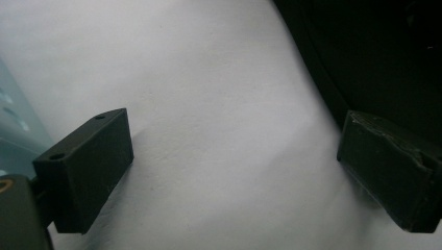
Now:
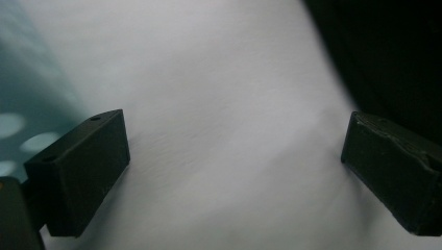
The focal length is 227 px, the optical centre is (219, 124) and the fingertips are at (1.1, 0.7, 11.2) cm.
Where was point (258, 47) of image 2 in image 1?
[237, 55]
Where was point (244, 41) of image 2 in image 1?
[223, 49]
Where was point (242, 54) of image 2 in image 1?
[222, 63]
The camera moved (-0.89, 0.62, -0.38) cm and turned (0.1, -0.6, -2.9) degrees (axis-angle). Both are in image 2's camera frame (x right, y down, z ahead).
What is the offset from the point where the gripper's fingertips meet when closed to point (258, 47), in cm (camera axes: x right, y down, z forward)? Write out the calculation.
Match in image 1: (237, 55)
Lens distortion: small
Without the rotation = (237, 55) rotated by (-0.1, 0.6, 2.9) degrees = (243, 56)
Shift in x = 243 - 258 = -15 px
Pixels from centre = 243 - 219 = 24 px
Depth = (focal length * move right - pixels from centre * move ahead) / shift = (227 * (-0.89) - 24 * (-0.38)) / (-15) = (-202.03 - (-9.12)) / (-15) = -192.91 / (-15) = 12.9 cm
Right of the camera = (x - centre x) * depth / focal length = (258 - 219) * 12.9 / 227 = 2.2 cm
Down from the camera = (y - centre y) * depth / focal length = (47 - 124) * 12.9 / 227 = -4.4 cm
From the fingertips = (right, down, depth) - fingertips = (2.2, -4.4, 12.9) - (1.1, 0.7, 11.2) = (1.1, -5.1, 1.7) cm
If I closed now, would that point be between the fingertips? no
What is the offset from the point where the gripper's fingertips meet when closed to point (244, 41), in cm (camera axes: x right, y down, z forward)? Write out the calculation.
Match in image 1: (223, 49)
Lens distortion: small
Without the rotation = (223, 49) rotated by (-0.1, 0.6, 2.9) degrees = (229, 50)
Shift in x = 229 - 244 = -15 px
Pixels from centre = 229 - 219 = 10 px
Depth = (focal length * move right - pixels from centre * move ahead) / shift = (227 * (-0.89) - 10 * (-0.38)) / (-15) = (-202.03 - (-3.8)) / (-15) = -198.23 / (-15) = 13.2 cm
Right of the camera = (x - centre x) * depth / focal length = (244 - 219) * 13.2 / 227 = 1.5 cm
Down from the camera = (y - centre y) * depth / focal length = (41 - 124) * 13.2 / 227 = -4.8 cm
From the fingertips = (right, down, depth) - fingertips = (1.5, -4.8, 13.2) - (1.1, 0.7, 11.2) = (0.4, -5.5, 2.0) cm
If I closed now, would that point be between the fingertips? no
